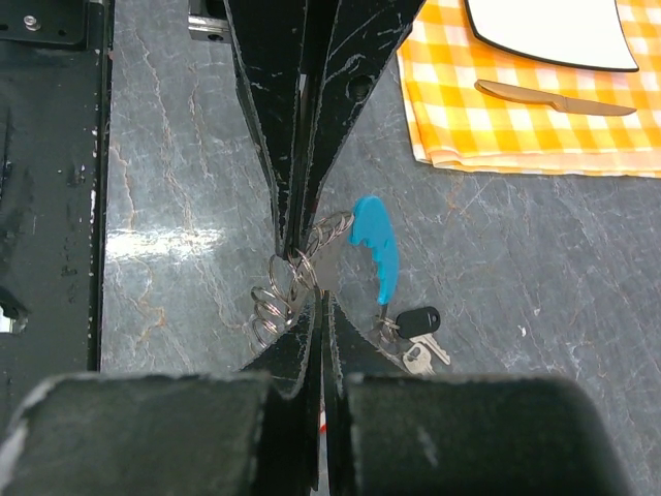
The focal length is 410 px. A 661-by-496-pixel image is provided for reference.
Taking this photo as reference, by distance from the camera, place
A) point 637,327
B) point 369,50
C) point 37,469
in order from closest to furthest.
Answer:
point 37,469 < point 369,50 < point 637,327

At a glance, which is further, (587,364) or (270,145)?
(587,364)

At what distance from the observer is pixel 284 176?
13.9 centimetres

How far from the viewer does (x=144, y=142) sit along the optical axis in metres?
0.33

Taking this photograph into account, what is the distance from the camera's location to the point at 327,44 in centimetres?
10.5

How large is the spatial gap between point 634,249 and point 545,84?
203 millimetres

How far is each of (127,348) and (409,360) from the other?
216 millimetres

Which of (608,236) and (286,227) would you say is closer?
(286,227)

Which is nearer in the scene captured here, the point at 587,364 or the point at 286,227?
the point at 286,227

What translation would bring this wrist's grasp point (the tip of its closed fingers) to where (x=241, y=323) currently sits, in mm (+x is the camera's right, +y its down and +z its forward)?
(-65, 37, 159)

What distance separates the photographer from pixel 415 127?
0.39 meters

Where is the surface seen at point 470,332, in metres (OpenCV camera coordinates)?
(0.124, 0.073, 0.353)

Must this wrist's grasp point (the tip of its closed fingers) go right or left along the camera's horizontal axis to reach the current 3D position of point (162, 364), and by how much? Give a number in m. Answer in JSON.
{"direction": "left", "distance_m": 0.117}

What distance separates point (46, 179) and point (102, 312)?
0.359 feet

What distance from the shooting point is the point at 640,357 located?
39.1 centimetres

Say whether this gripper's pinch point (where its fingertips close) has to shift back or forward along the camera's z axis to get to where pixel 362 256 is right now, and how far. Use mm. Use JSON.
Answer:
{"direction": "forward", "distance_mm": 196}

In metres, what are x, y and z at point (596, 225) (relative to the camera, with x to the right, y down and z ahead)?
(0.280, -0.024, 0.418)

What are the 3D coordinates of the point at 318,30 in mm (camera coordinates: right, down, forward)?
(-3, -58, 107)

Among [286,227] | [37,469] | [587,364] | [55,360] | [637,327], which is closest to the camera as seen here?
[37,469]

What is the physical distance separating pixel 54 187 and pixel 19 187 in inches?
0.88

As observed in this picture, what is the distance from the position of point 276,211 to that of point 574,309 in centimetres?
35.4

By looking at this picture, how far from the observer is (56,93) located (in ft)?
1.03

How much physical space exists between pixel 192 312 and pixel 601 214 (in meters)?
0.42

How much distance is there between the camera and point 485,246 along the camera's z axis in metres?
0.38

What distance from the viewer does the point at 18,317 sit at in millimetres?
272

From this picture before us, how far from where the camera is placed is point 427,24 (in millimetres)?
422

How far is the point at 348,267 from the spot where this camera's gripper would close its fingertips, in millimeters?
191
